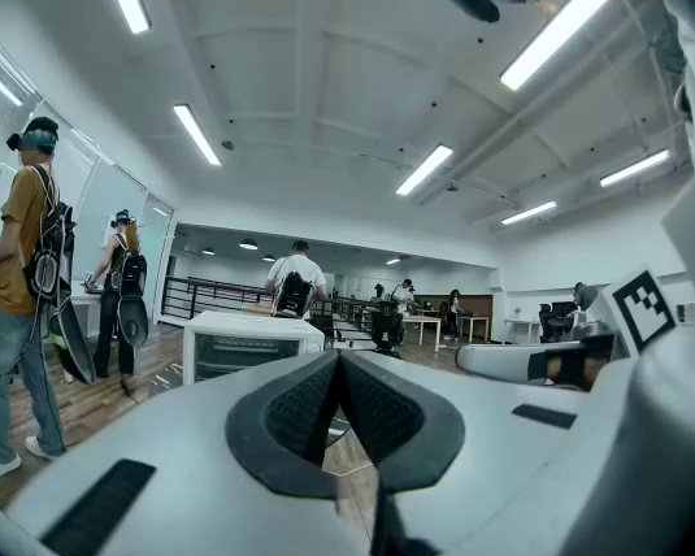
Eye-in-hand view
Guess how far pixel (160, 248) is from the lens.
2.95 m

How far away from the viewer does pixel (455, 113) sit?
2.12 m

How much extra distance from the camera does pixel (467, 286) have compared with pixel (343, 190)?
1.84 m

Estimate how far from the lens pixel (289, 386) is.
0.07 m

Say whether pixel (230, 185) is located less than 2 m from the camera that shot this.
No

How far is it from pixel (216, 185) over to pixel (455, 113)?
4.57 m

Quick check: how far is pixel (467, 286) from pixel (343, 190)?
4.82 m

